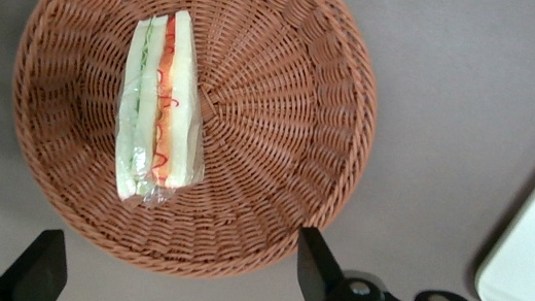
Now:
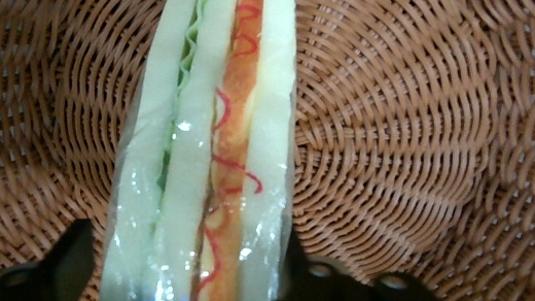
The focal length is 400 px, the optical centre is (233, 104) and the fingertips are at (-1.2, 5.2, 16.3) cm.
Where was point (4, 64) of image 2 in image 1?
[55, 82]
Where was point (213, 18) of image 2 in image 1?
[154, 41]
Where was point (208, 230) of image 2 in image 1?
[157, 123]
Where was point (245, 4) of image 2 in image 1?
[169, 33]
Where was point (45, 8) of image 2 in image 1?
[73, 52]
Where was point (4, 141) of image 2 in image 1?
[57, 125]
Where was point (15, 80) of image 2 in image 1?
[61, 92]
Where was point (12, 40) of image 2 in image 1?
[58, 70]
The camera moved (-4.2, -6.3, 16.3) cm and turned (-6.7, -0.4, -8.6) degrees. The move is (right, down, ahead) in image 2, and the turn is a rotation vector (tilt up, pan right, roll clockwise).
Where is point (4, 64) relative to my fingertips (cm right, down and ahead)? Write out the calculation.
In image 1: (55, 82)
Lens distortion: small
With the camera's turn undone = (55, 82) rotated by (6.7, 0.4, 8.6) degrees = (64, 8)
Disparity in x = 64 − 4 = 60 px
Pixels from centre = 64 − 233 = -169 px
Depth = (focal length × move right − pixels from centre × move ahead) / disparity = (400 × (-4.2) − (-169) × 16.3) / 60 = (-1680 − (-2754.7)) / 60 = 1074.7 / 60 = 17.9 cm
Right of the camera = (x − centre x) × depth / focal length = (4 − 233) × 17.9 / 400 = -10.2 cm
Down from the camera = (y − centre y) × depth / focal length = (64 − 104) × 17.9 / 400 = -1.8 cm
From the fingertips = (right, down, depth) − fingertips = (-10.2, -1.8, 17.9) − (-1.2, 5.2, 16.3) = (-9.0, -7.0, 1.6) cm
If I closed now, would that point be between the fingertips? no
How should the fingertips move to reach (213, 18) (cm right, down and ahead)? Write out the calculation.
In image 1: (154, 41)
Lens distortion: small
With the camera's turn undone = (154, 41) rotated by (6.7, 0.4, 8.6) degrees = (169, -19)
Disparity in x = 169 − 213 = -44 px
Pixels from centre = 169 − 233 = -64 px
Depth = (focal length × move right − pixels from centre × move ahead) / disparity = (400 × (-4.2) − (-64) × 16.3) / (-44) = (-1680 − (-1043.2)) / (-44) = -636.8 / (-44) = 14.5 cm
Right of the camera = (x − centre x) × depth / focal length = (213 − 233) × 14.5 / 400 = -0.7 cm
Down from the camera = (y − centre y) × depth / focal length = (18 − 104) × 14.5 / 400 = -3.1 cm
From the fingertips = (right, down, depth) − fingertips = (-0.7, -3.1, 14.5) − (-1.2, 5.2, 16.3) = (0.5, -8.3, -1.8) cm
If I closed now, would that point be between the fingertips? no
